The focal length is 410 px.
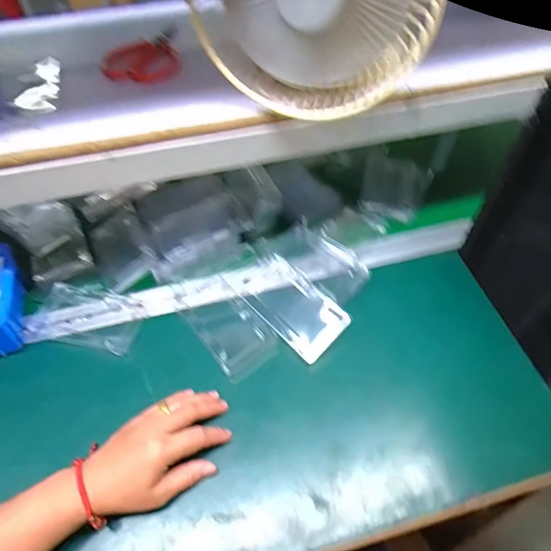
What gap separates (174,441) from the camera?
0.391m

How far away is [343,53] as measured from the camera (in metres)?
0.369

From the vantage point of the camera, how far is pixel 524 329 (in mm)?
490

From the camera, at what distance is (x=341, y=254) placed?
0.548m

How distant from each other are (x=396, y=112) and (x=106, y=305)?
422mm

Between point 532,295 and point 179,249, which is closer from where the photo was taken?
point 532,295

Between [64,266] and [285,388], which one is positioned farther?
[64,266]

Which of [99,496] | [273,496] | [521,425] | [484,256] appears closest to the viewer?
[99,496]

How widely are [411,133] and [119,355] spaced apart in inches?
16.51

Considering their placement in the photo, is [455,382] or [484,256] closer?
[455,382]

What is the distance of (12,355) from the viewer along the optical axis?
1.612ft

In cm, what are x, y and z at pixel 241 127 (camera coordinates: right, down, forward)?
(-3.4, -14.9, 41.6)

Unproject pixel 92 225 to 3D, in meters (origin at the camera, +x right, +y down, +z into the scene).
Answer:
(-0.253, -0.069, 0.574)

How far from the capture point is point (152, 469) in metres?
0.377

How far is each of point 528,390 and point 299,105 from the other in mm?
396

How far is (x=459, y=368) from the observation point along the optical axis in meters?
0.486

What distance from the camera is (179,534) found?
389 mm

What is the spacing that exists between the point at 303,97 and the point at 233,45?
8.1 centimetres

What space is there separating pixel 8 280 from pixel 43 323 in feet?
0.223

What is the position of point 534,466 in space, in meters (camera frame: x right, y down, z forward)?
(0.273, 0.201, 0.437)

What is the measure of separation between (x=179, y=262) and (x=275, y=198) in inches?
6.23

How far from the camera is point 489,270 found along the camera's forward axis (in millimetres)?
525

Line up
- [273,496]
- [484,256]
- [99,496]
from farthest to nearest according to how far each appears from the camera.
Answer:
[484,256] → [273,496] → [99,496]
